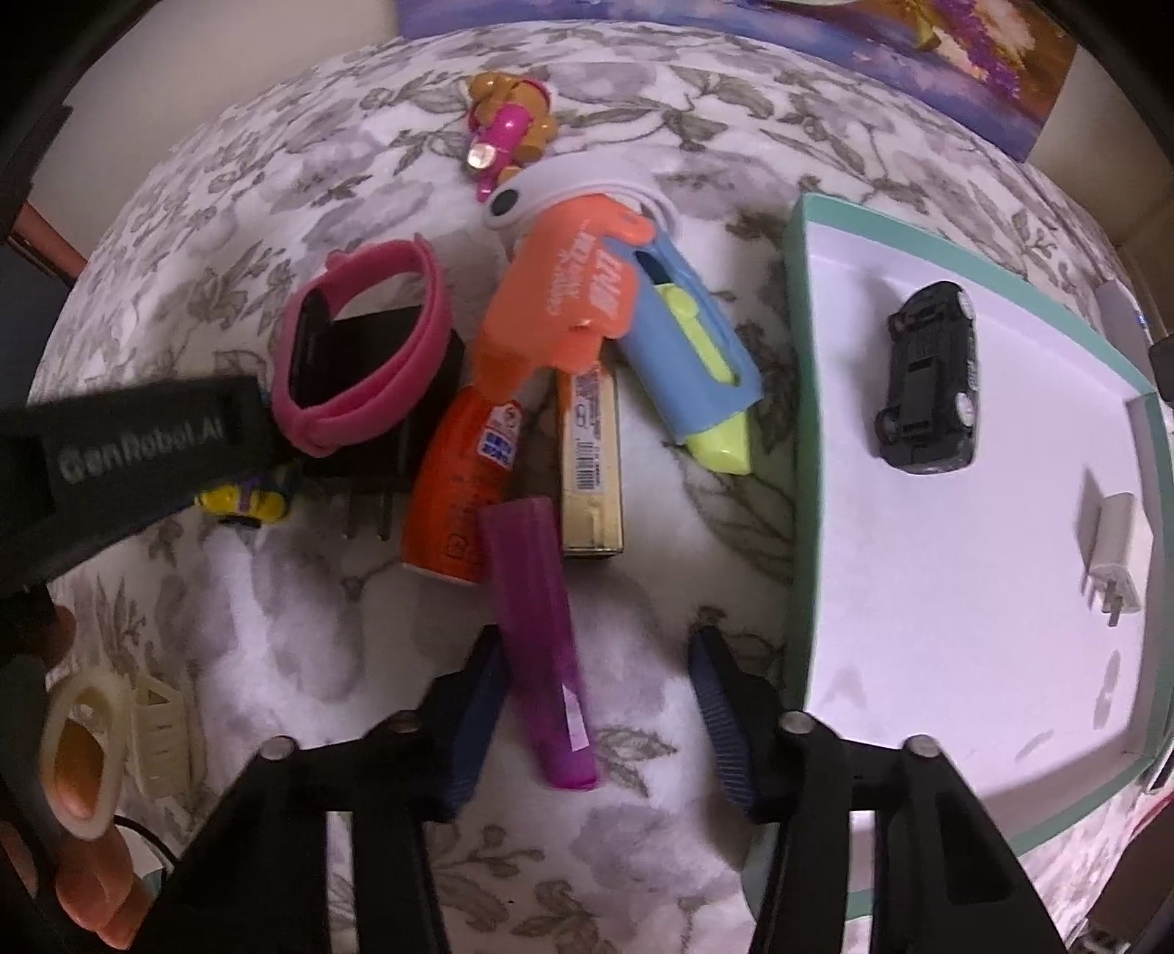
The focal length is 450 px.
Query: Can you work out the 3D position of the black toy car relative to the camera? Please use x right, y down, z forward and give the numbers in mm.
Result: [97, -26, 104]
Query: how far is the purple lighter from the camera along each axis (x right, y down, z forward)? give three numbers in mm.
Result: [-18, 4, 108]
